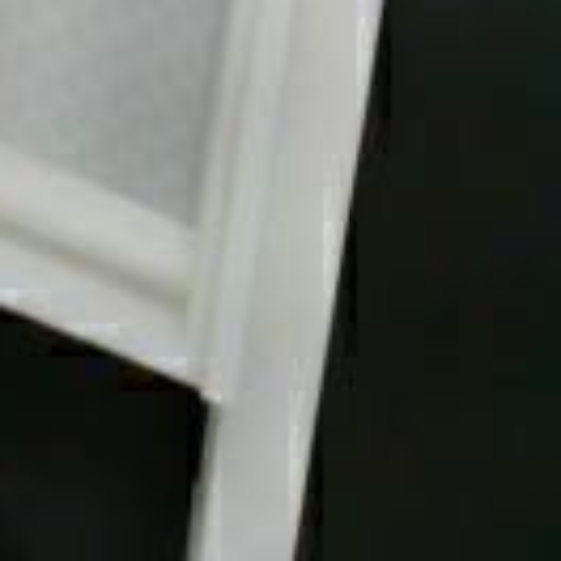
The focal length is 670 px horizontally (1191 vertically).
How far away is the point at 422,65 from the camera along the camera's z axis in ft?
0.551

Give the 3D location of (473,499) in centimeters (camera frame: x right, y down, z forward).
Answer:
(5.0, 3.2, 18.1)

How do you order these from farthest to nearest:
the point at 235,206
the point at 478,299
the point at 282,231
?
the point at 478,299
the point at 282,231
the point at 235,206

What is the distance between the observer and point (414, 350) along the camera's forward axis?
175 millimetres

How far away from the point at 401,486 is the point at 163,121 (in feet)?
0.266

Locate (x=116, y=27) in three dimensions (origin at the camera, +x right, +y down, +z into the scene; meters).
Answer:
(-0.039, -0.034, 0.157)

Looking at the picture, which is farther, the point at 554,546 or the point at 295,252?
the point at 554,546

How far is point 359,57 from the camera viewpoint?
5.54 inches

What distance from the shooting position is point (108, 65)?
15.8 centimetres

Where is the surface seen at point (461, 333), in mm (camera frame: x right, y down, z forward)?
(46, 8, 176)

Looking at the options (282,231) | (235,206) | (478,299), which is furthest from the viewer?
(478,299)

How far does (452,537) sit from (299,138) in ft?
0.260

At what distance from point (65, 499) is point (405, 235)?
94 millimetres

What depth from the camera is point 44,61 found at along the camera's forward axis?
0.156m

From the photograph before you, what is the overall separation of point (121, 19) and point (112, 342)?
5.6 centimetres

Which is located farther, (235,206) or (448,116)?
(448,116)

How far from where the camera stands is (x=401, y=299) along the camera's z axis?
0.173m

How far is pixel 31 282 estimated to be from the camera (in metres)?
0.118

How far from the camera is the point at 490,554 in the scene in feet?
0.601

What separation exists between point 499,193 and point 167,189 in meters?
0.083

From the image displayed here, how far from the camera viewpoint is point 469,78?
17.0 centimetres

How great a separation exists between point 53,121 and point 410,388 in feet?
0.319
